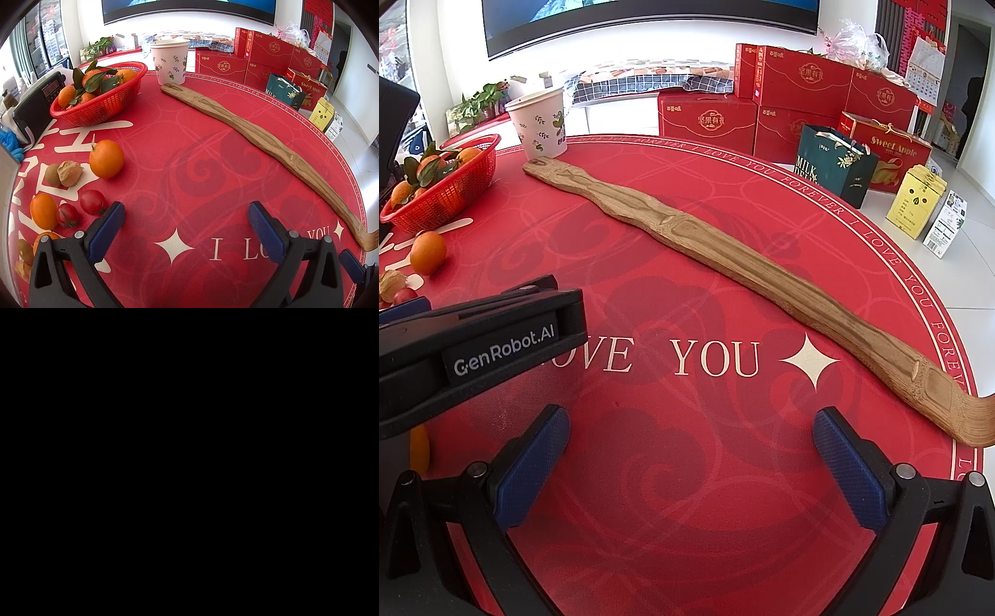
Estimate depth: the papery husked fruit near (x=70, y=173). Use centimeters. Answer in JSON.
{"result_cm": 11.1}
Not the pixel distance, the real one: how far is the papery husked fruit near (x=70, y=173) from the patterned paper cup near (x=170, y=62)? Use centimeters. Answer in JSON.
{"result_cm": 21.5}
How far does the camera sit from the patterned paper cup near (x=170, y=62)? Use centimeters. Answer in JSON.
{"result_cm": 19.8}
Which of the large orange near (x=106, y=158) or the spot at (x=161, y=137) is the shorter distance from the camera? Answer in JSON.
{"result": "large orange near (x=106, y=158)"}
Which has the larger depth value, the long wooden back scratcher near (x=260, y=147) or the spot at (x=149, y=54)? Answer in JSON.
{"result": "spot at (x=149, y=54)"}
